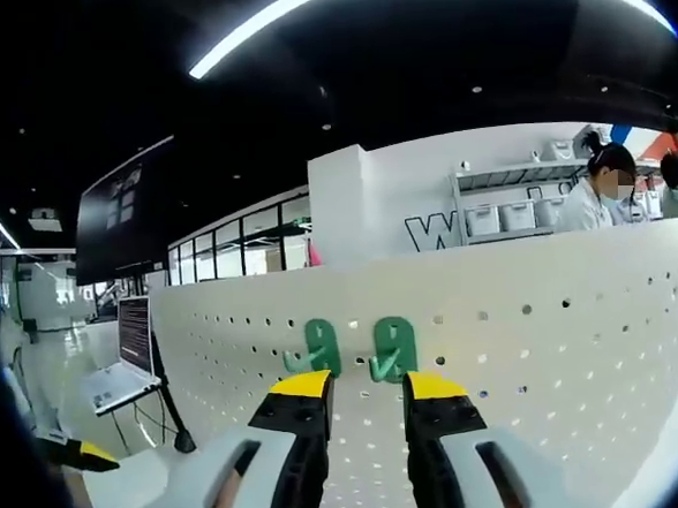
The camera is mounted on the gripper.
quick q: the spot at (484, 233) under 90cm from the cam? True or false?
false
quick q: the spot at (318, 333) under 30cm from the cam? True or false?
true
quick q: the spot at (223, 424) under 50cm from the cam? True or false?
true
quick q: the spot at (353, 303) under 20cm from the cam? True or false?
true
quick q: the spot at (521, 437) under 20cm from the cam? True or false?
true
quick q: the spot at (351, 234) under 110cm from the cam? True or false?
false
